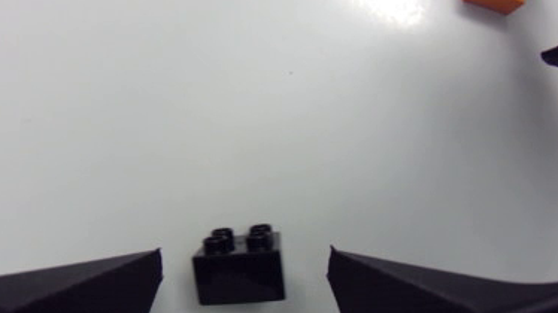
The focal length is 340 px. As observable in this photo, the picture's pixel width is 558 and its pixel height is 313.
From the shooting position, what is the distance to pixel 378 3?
14.5 centimetres

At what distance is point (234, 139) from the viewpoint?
14.4 centimetres

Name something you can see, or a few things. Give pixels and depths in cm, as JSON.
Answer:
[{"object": "black brick", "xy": [239, 266], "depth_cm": 11.6}]

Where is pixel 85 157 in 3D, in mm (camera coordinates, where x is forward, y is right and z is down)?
(143, -92, 0)

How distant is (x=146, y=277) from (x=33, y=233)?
95 mm

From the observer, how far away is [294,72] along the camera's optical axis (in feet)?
0.47

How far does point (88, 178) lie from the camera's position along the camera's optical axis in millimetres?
143

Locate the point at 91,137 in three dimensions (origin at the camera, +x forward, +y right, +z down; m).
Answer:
(0.143, -0.088, -0.010)

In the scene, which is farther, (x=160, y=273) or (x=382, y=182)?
(x=382, y=182)

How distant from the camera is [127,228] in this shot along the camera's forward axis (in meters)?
0.14

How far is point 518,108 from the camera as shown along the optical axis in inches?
5.70

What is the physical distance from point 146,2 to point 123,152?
0.07 metres

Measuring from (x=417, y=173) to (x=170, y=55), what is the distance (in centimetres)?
12.3

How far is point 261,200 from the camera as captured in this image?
14.3 centimetres

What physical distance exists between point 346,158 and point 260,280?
0.06 metres

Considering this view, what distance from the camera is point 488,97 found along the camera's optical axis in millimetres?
145

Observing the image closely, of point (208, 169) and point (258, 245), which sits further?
point (208, 169)

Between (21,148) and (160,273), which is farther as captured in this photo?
(21,148)
